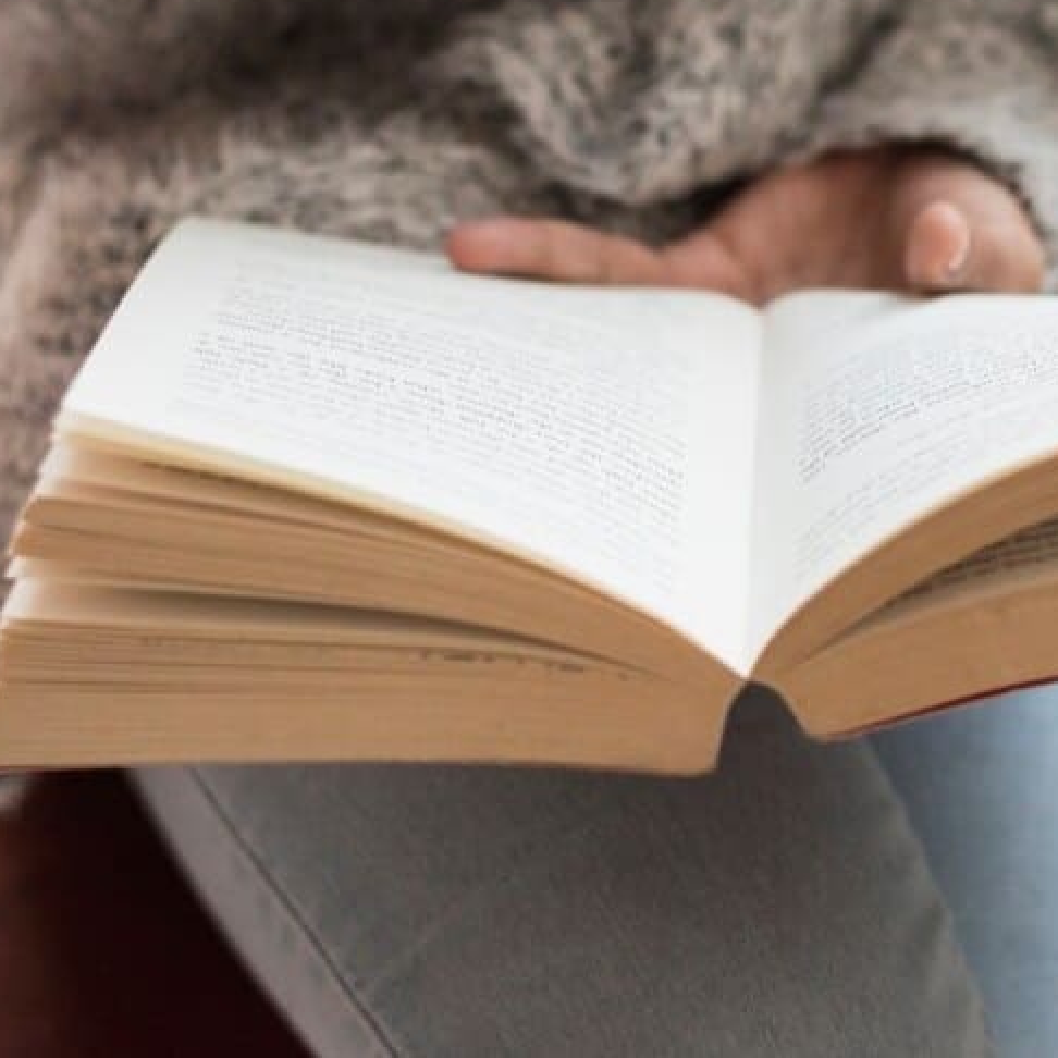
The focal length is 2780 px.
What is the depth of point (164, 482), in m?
0.415
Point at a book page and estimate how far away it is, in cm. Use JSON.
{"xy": [456, 403], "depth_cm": 44.1}
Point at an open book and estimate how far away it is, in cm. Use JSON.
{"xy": [684, 503], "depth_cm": 44.2}
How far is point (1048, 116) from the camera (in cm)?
54.9
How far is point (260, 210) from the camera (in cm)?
51.1
